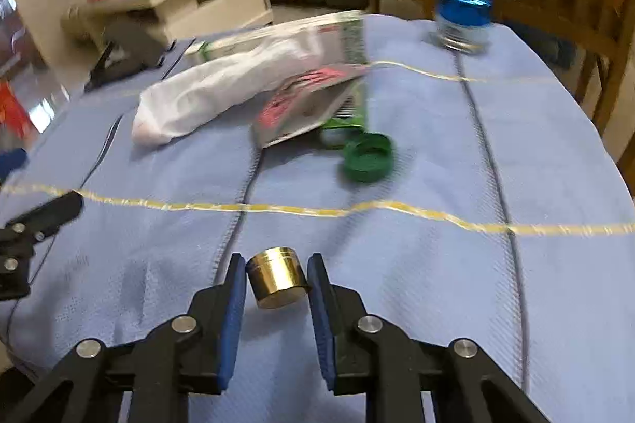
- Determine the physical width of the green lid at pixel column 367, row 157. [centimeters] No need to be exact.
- That'd be about 3 cm.
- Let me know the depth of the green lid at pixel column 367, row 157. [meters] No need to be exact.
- Close to 0.18 m.
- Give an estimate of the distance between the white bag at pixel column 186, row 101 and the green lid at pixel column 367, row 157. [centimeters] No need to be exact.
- They're about 15 cm apart.
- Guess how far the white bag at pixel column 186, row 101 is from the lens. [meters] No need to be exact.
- Around 0.24 m.
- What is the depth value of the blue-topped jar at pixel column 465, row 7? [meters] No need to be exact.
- I'd say 0.23 m.
